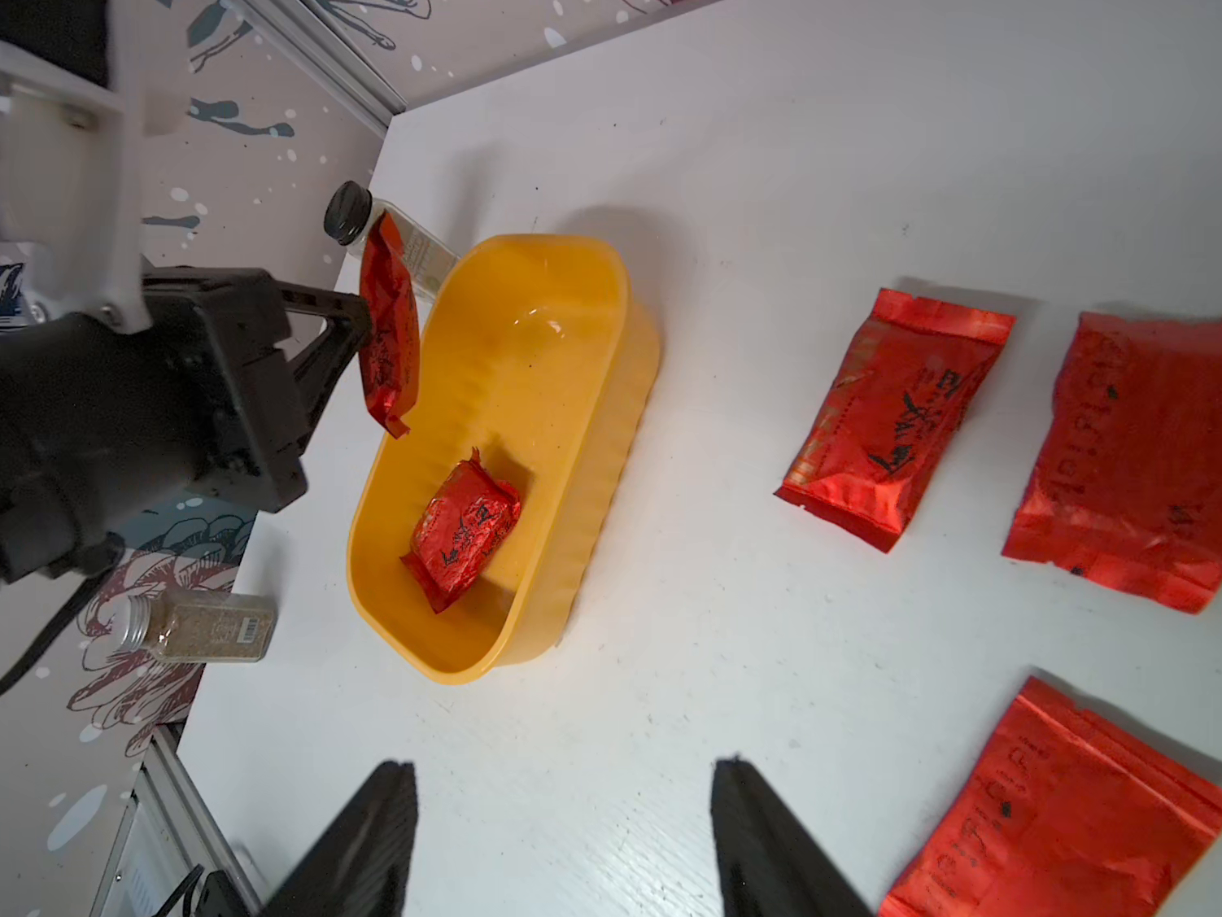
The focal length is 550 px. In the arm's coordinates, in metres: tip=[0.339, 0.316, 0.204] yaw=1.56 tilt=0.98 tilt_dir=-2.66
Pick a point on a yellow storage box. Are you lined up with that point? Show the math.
Yellow storage box: pixel (612, 398)
Spot straight below the gripper: (811, 731)
Error right in the image ≈ -0.068 m
Error up in the image ≈ 0.152 m
Image right, in the arm's axes = (cos(yaw), sin(yaw)) = (cos(1.56), sin(1.56)) = (0.011, 1.000)
Image up, in the arm's axes = (-sin(yaw), cos(yaw)) = (-1.000, 0.011)
Move = error right × image right + error up × image up = -0.068 × (0.011, 1.000) + 0.152 × (-1.000, 0.011) = (-0.153, -0.066) m
Target = tip + move = (0.339, 0.316) + (-0.153, -0.066) = (0.186, 0.250) m
Distance to move = √((-0.153)² + (-0.066)²) = 0.167 m
Lined up (within 0.02 m)? 0.167 ≥ 0.02, so no
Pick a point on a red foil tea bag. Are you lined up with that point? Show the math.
Red foil tea bag: pixel (386, 346)
Spot straight below the gripper: (811, 731)
Error right in the image ≈ -0.137 m
Error up in the image ≈ 0.158 m
Image right, in the arm's axes = (cos(yaw), sin(yaw)) = (cos(1.56), sin(1.56)) = (0.011, 1.000)
Image up, in the arm's axes = (-sin(yaw), cos(yaw)) = (-1.000, 0.011)
Move = error right × image right + error up × image up = -0.137 × (0.011, 1.000) + 0.158 × (-1.000, 0.011) = (-0.160, -0.135) m
Target = tip + move = (0.339, 0.316) + (-0.160, -0.135) = (0.179, 0.181) m
Distance to move = √((-0.160)² + (-0.135)²) = 0.209 m
Lined up (within 0.02 m)? 0.209 ≥ 0.02, so no
